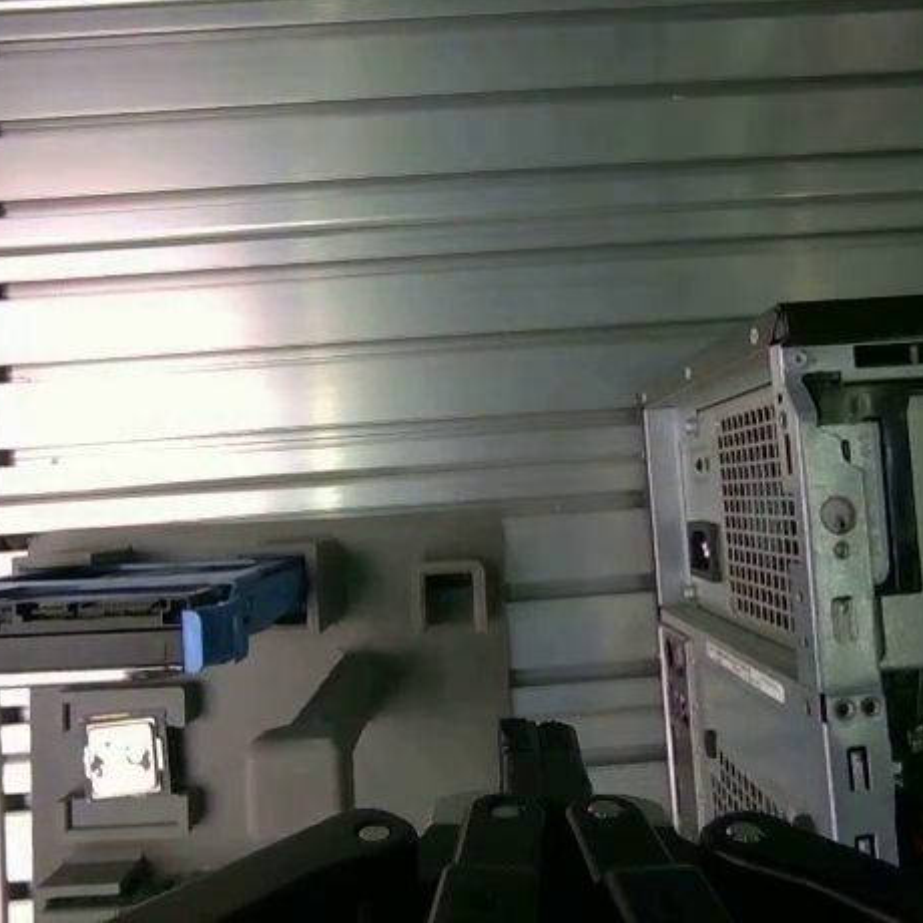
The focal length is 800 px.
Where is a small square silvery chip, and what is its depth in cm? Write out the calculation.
Position in the image: (121, 747)
Endpoints: (85, 757), (163, 757)
Span in the image = 163 - 85 = 78 px
Real span ≈ 3.4 cm
Depth = focal length * real span / span in the image = 800 * 3.4 / 78 = 34.9 cm
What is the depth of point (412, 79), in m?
0.384
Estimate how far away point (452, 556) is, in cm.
36.7
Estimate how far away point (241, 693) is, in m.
0.358
